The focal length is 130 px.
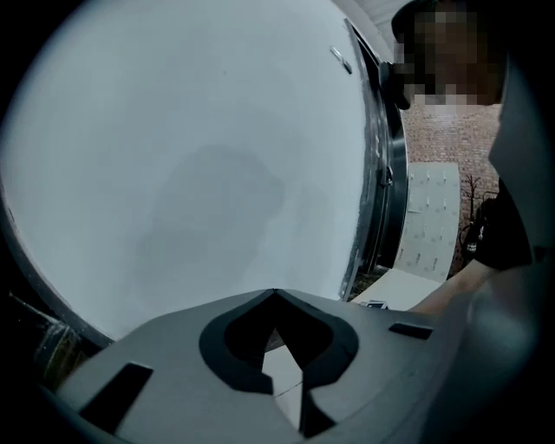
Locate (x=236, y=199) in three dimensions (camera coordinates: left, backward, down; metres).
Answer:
(0.073, -0.223, -0.032)

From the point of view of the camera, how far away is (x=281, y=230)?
0.933 ft

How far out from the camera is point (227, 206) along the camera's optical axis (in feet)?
0.707

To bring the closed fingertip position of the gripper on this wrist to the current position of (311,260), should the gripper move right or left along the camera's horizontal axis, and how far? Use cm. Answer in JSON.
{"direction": "right", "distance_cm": 8.8}

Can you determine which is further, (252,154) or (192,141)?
(252,154)

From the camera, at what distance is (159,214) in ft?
0.510

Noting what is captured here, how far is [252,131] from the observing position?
222 millimetres

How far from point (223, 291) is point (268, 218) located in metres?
0.171

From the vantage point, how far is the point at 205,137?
0.179 meters

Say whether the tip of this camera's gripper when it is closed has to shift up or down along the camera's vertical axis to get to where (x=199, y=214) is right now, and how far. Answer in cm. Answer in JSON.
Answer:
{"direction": "up", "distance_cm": 5.7}

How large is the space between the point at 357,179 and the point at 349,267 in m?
0.369

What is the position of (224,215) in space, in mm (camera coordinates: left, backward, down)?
(91, -213, -3)

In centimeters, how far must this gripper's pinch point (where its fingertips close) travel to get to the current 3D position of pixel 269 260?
17.2

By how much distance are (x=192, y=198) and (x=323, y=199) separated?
0.312 m

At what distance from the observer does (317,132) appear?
0.322 meters

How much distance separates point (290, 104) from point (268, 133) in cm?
11.9

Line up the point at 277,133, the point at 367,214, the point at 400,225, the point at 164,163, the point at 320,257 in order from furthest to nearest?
the point at 400,225 → the point at 367,214 → the point at 320,257 → the point at 277,133 → the point at 164,163

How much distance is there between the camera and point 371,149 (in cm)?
51.5

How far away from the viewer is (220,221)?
0.693 ft

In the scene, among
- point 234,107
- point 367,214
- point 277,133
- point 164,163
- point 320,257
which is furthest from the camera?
point 367,214

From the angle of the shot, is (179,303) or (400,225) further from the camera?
(400,225)

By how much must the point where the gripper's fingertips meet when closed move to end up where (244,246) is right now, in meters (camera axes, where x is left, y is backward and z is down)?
(0.071, -0.129, 0.003)

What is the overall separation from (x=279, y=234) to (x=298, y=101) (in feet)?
1.127

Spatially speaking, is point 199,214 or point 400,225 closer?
point 199,214

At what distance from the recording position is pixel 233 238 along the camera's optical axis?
227mm

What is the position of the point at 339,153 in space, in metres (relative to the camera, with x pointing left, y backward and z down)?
(-0.205, -0.387, -0.213)
